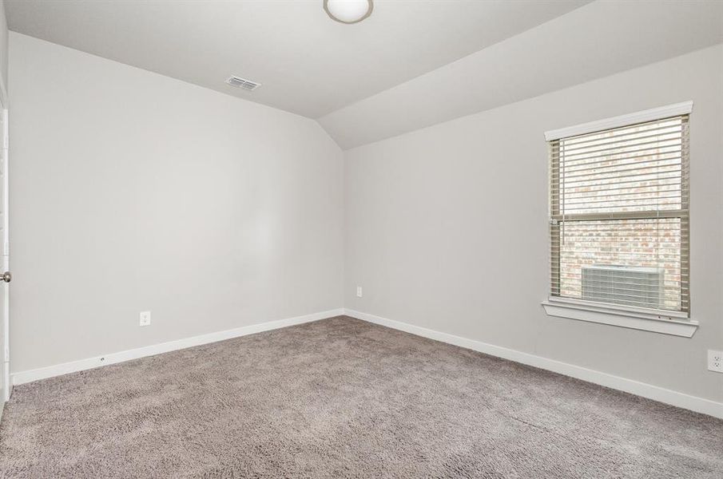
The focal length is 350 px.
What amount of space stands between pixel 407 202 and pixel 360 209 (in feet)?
2.57

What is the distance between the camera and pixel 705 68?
2146mm

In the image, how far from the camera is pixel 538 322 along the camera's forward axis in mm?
2902

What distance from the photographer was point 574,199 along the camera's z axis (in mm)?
2738

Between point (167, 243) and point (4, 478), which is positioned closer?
point (4, 478)

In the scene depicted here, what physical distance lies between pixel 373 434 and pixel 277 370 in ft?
3.92

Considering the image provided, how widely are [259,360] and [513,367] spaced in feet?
7.12

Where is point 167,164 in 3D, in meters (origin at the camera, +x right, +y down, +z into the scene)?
(-1.83, -0.71, 3.28)

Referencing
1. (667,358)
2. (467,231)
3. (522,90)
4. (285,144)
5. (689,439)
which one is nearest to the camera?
(689,439)

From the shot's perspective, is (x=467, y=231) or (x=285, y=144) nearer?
(x=467, y=231)

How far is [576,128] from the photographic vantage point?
106 inches

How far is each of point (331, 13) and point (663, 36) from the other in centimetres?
208

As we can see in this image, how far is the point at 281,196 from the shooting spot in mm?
4160

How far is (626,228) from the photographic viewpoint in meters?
2.49

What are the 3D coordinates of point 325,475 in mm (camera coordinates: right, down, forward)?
(-165, 1081, 1590)

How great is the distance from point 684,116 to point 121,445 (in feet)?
12.7

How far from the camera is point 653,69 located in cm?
233

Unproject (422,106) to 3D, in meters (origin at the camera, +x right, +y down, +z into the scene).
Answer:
(0.61, -1.35, 3.51)

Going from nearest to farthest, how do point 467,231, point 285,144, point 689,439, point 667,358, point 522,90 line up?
1. point 689,439
2. point 667,358
3. point 522,90
4. point 467,231
5. point 285,144

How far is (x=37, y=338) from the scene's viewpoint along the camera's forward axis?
2.63 meters

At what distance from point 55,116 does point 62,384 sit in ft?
6.67

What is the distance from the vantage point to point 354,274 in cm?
469

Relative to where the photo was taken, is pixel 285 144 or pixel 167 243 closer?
pixel 167 243
